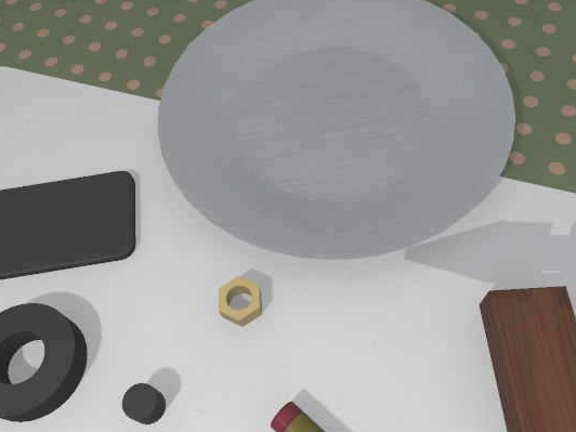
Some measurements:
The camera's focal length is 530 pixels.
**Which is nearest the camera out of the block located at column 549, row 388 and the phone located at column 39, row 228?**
It's the block.

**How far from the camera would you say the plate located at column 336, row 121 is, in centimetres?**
40.6 cm or so.

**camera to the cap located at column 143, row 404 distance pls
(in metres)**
The camera is 0.297 m from the cap located at column 143, row 404.

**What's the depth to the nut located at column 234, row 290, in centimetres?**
Looks like 33.9 cm.

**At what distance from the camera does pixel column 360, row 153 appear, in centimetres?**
Somewhere near 39.0 cm.

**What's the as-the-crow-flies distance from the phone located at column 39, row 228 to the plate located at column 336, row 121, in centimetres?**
Around 22.9 cm, point to point.

